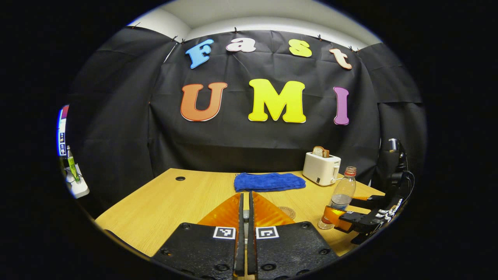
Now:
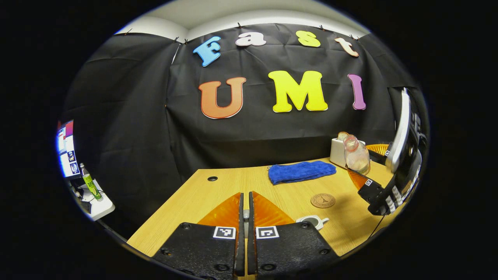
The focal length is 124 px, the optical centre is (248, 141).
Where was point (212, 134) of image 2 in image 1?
[186, 136]
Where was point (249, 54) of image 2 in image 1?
[236, 60]
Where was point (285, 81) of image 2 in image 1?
[265, 90]
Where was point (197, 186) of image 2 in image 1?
[165, 183]
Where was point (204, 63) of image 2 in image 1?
[192, 65]
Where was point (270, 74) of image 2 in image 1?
[251, 82]
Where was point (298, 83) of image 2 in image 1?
[278, 93]
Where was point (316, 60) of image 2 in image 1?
[302, 71]
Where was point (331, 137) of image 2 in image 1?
[306, 150]
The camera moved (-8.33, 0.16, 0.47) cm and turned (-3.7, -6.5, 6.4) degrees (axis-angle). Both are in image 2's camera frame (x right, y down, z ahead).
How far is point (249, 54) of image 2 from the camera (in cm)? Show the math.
Match in image 1: (236, 60)
Lens distortion: too large to triangulate
Estimated depth ≈ 64.0 cm
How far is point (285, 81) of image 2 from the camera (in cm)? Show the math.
Match in image 1: (265, 90)
Lens distortion: too large to triangulate
Estimated depth ≈ 62.3 cm
